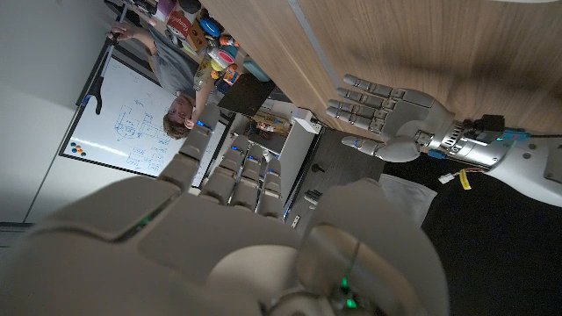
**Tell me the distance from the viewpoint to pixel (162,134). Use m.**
1.826m

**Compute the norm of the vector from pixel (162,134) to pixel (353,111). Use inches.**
74.6in

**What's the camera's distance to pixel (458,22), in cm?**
25.6cm

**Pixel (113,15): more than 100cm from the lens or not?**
yes

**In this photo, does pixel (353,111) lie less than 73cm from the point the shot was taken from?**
yes

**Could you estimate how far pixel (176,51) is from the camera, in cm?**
126.8cm

